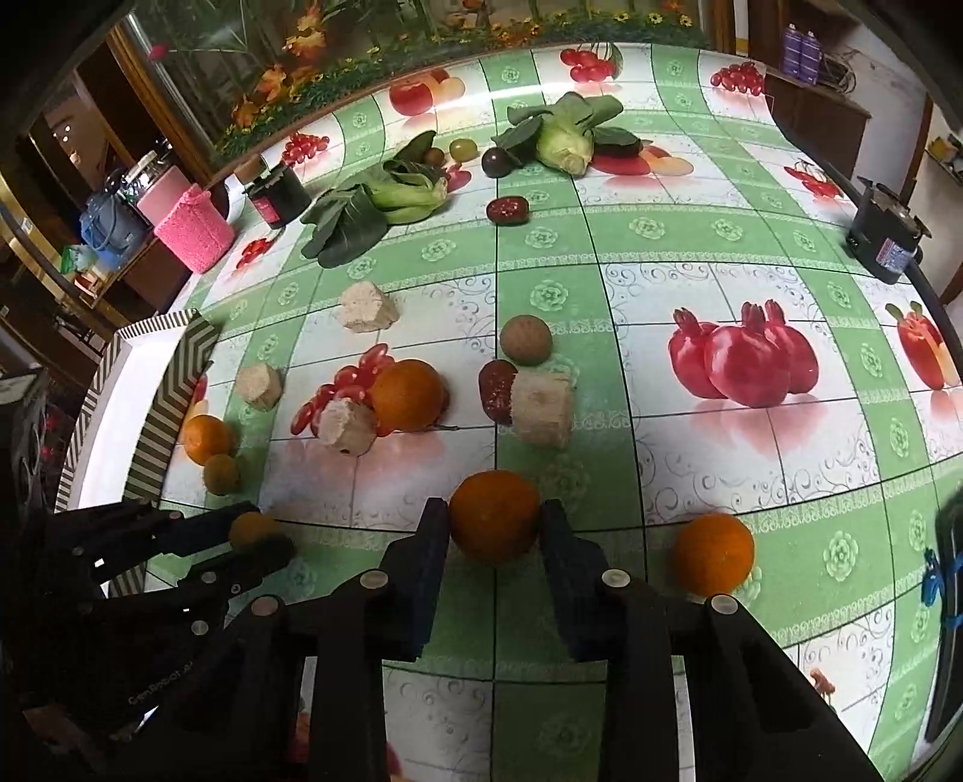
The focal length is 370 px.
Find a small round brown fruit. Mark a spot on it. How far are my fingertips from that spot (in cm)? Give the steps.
Where the fingertips would meet: at (493, 516), depth ≈ 12.9 cm
Small round brown fruit: at (526, 337), depth ≈ 15.3 cm
Ahead = object depth - fingertip depth = 15.3 - 12.9 = 2.4 cm
Right of the fingertips ≈ 1.4 cm
Down from the fingertips ≈ -6.9 cm
Straight-line distance = sqrt(ahead^2 + right^2 + down^2) = sqrt(2.4^2 + 1.4^2 + (-6.9)^2) = 7.4 cm
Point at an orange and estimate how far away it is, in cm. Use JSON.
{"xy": [493, 511], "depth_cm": 11.1}
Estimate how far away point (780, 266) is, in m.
0.16
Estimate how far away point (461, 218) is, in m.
0.23
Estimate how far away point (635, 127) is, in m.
0.27
